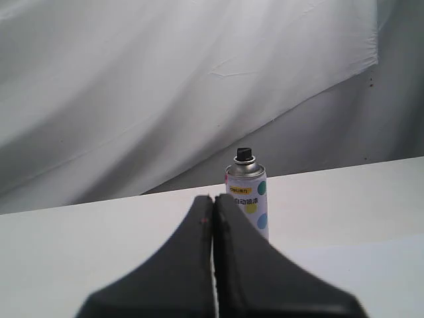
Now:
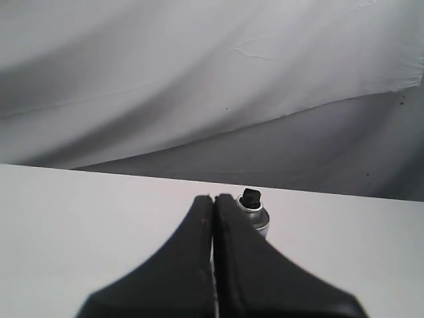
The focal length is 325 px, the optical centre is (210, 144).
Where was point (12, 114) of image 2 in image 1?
[33, 178]
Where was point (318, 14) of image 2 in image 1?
[272, 28]
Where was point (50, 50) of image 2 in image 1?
[56, 113]
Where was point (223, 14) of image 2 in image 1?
[193, 48]
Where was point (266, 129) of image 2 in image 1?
[259, 136]
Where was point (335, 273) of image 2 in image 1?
[344, 218]
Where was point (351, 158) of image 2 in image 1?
[344, 144]
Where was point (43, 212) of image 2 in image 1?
[77, 234]
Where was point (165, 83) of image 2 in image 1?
[160, 117]
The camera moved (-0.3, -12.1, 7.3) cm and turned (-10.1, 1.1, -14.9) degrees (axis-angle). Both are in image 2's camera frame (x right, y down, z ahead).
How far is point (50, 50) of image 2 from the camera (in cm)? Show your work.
In image 1: (56, 113)
Lens distortion: small
Without the rotation = (56, 113) rotated by (10.1, -1.1, 14.9) degrees = (63, 11)
Disparity in y = 11 - 50 = -39 px
Pixels from centre = 11 - 144 = -133 px
Depth = (focal length × move down - pixels from centre × move ahead) / disparity = (325 × (-12.1) - (-133) × 7.3) / (-39) = (-3932.5 - (-970.9)) / (-39) = -2961.6 / (-39) = 75.9 cm
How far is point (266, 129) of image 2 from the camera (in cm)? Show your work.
In image 1: (259, 136)
Lens distortion: small
Without the rotation = (259, 136) rotated by (10.1, -1.1, 14.9) degrees = (261, 91)
Disparity in y = 91 - 129 = -38 px
Pixels from centre = 91 - 144 = -53 px
Depth = (focal length × move down - pixels from centre × move ahead) / disparity = (325 × (-12.1) - (-53) × 7.3) / (-38) = (-3932.5 - (-386.9)) / (-38) = -3545.6 / (-38) = 93.3 cm
